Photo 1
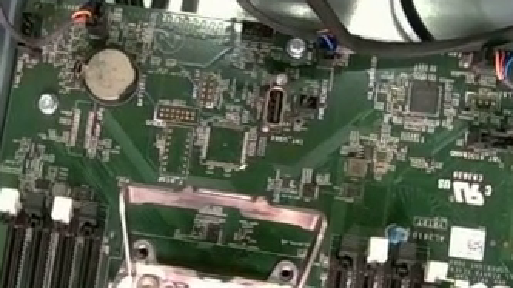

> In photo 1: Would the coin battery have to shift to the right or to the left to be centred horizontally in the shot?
right
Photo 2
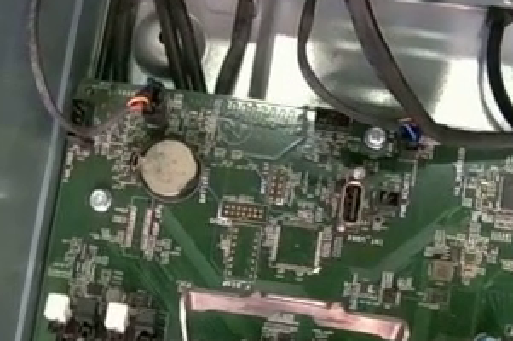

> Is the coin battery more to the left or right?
left
